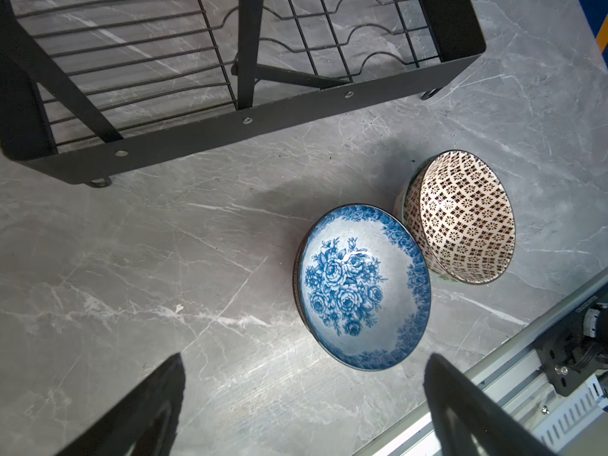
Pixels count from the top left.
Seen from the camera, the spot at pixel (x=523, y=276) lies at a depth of 13.0 in.
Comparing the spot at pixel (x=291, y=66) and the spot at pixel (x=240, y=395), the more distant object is the spot at pixel (x=291, y=66).
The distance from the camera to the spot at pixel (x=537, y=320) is 13.0 in.
